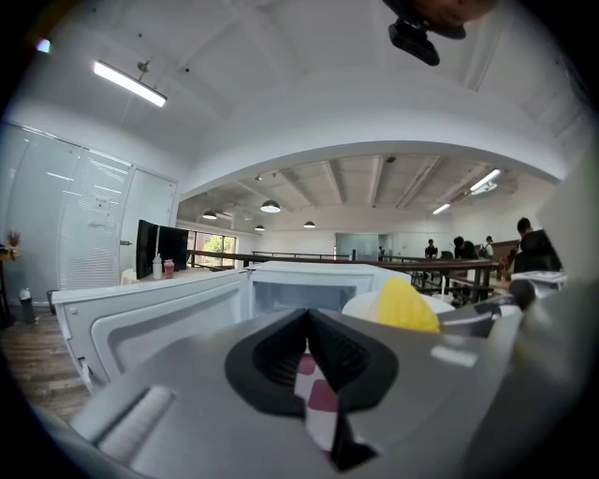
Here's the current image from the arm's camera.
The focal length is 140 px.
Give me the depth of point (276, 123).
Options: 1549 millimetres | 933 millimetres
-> 1549 millimetres
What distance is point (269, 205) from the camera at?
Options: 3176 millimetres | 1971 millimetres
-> 3176 millimetres
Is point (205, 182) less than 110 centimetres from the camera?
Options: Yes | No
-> No
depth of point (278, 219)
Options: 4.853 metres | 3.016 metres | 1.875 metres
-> 4.853 metres
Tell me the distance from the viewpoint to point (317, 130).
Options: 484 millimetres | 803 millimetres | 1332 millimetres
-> 1332 millimetres
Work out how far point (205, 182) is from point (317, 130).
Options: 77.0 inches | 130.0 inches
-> 77.0 inches
